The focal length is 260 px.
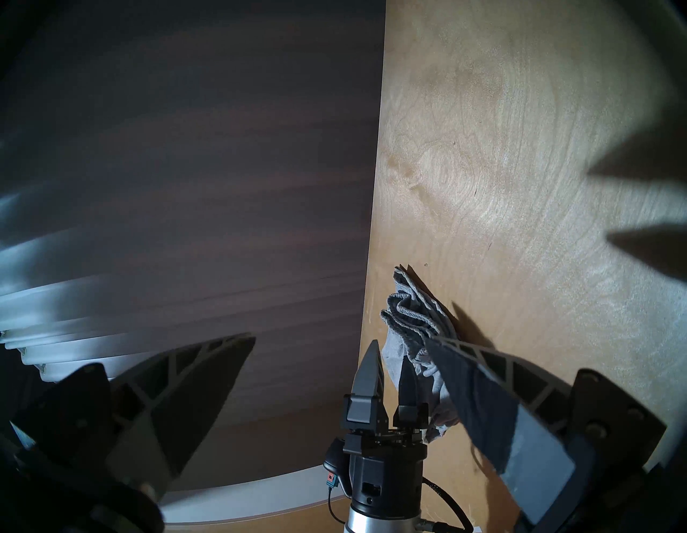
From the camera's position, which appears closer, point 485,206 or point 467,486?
point 485,206

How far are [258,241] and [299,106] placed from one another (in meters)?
0.54

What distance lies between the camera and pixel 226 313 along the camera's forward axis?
4.217 feet

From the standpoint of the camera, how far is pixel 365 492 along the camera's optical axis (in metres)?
0.23

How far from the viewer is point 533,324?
0.20 metres

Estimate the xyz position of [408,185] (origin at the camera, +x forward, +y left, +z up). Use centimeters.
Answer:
(35.1, -9.4, 10.8)

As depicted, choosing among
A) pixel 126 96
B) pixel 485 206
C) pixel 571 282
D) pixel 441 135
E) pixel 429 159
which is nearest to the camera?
pixel 571 282

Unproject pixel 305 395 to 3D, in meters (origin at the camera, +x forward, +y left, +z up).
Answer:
(2.040, 0.278, -1.059)

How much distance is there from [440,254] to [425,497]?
1.821 ft

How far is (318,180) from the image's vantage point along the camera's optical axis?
38.47 inches

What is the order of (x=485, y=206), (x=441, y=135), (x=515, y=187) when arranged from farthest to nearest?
(x=441, y=135) → (x=485, y=206) → (x=515, y=187)

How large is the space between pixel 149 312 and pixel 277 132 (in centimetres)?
102.0

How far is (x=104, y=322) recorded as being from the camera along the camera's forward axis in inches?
44.09

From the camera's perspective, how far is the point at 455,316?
30.3 cm

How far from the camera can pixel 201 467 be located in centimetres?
159.9

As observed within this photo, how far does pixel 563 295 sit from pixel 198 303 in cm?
134.0

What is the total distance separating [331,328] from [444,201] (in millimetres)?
1376

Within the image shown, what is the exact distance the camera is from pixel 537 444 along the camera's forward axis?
50 millimetres

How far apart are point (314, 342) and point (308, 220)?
874 mm

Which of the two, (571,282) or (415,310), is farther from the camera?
(415,310)

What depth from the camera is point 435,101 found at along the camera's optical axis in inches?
10.23

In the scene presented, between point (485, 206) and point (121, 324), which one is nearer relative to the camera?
point (485, 206)

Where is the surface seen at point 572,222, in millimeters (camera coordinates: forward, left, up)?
(151, -155, 28)
